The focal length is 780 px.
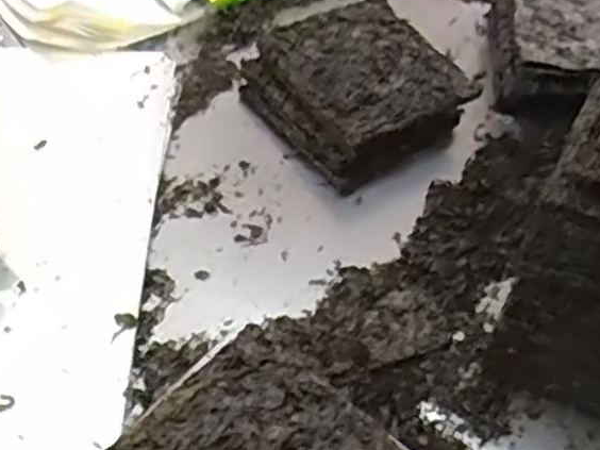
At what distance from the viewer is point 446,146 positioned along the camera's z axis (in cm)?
97.7

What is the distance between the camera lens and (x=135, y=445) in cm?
46.5

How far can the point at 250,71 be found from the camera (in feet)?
3.106

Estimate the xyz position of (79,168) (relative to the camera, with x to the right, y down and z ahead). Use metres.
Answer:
(-0.246, -0.062, 0.871)

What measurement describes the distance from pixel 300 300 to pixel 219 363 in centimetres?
30.7

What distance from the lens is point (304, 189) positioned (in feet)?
2.949

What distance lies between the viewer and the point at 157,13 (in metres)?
1.033

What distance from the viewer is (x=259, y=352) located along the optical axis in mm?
508

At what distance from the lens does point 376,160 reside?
898mm

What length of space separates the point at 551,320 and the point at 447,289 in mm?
152

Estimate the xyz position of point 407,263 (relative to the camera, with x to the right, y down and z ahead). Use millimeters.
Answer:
(114, 41, 828)

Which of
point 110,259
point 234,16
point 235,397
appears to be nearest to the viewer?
point 235,397

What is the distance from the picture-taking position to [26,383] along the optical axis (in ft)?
2.341

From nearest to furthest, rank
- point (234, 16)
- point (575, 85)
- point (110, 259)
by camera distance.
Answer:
point (110, 259), point (575, 85), point (234, 16)

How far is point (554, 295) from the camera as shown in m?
0.629

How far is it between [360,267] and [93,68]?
41.7 cm

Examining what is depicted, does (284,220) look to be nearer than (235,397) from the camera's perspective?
No

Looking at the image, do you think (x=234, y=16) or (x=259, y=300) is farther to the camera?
(x=234, y=16)

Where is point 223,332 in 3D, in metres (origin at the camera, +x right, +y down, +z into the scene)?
(-0.076, 0.107, 0.776)

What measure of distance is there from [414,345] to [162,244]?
0.285 m

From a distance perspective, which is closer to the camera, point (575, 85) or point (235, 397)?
point (235, 397)

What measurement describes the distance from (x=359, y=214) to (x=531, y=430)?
292 millimetres

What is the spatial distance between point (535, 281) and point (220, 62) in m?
0.530
